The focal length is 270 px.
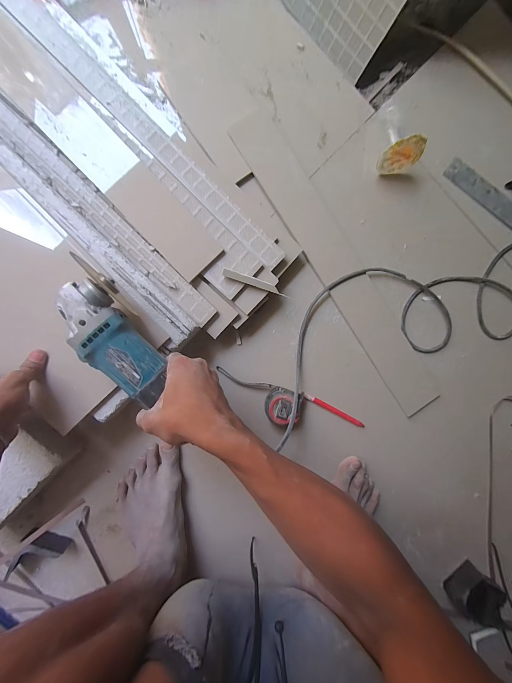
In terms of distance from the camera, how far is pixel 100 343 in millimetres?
309

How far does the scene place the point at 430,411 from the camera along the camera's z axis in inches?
20.09

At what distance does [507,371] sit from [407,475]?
27.8 centimetres

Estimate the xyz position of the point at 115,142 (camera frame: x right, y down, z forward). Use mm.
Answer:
(-207, -294, 400)

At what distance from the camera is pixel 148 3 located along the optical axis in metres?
0.45

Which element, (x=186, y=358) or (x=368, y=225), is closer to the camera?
(x=186, y=358)

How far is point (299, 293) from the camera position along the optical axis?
483 millimetres

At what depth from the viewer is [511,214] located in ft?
1.65

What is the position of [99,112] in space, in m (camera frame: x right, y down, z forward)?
(-0.232, -0.337, 0.400)

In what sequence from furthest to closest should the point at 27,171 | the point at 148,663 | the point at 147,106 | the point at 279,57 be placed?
the point at 279,57
the point at 147,106
the point at 27,171
the point at 148,663

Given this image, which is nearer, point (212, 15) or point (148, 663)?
point (148, 663)

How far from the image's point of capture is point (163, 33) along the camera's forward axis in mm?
450

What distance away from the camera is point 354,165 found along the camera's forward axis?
487 mm

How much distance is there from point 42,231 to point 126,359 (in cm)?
23.1

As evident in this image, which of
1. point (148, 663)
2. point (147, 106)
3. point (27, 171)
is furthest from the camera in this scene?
point (147, 106)

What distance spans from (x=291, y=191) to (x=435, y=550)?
72.7 cm

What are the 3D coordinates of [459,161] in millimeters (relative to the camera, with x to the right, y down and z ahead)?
(371, -329, 494)

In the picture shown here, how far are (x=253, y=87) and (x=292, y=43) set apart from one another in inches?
4.06

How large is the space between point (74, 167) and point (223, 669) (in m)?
0.66

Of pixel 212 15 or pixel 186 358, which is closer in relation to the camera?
pixel 186 358

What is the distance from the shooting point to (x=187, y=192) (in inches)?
16.47

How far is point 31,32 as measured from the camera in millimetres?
392

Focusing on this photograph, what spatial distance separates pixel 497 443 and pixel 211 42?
0.89m
